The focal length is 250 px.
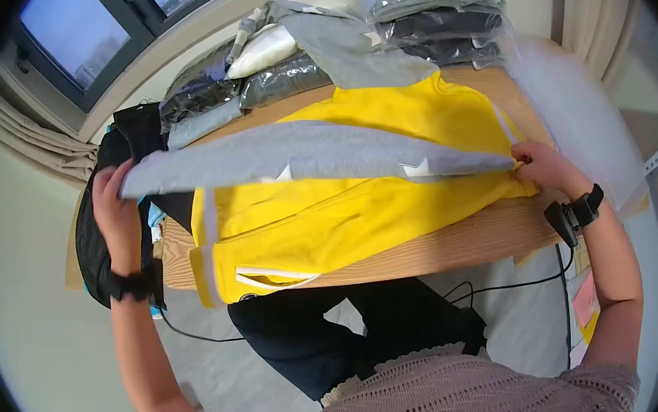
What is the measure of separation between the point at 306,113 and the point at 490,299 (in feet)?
3.286

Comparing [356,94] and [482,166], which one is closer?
[482,166]

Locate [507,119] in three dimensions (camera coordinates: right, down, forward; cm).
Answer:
(30.7, -15.4, 31.9)

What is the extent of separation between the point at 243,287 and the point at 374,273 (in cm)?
19.4

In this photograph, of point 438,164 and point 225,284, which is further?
point 225,284

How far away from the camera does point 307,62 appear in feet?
1.384

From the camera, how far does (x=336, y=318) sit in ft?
3.172

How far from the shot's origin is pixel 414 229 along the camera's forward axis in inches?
12.24

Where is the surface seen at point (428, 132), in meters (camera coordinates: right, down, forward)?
(0.165, -0.124, 0.371)

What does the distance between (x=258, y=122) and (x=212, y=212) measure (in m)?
0.236

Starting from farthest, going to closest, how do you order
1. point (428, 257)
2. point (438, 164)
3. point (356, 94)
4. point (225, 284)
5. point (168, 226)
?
point (168, 226) → point (356, 94) → point (225, 284) → point (428, 257) → point (438, 164)

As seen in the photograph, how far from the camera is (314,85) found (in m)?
0.458

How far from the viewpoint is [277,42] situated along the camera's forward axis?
0.378m

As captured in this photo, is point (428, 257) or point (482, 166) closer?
point (482, 166)

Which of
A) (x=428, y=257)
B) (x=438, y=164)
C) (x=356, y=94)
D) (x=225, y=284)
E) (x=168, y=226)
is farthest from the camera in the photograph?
(x=168, y=226)

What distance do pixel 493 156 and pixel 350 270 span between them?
0.250 meters

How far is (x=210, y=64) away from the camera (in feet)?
1.473

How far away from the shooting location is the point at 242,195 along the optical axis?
0.419 meters

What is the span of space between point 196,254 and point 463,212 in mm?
426

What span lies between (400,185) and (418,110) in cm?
16.1

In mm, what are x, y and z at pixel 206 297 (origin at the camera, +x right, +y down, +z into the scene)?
(-210, 153, 358)

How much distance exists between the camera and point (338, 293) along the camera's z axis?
528mm

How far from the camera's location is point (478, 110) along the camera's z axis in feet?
1.110
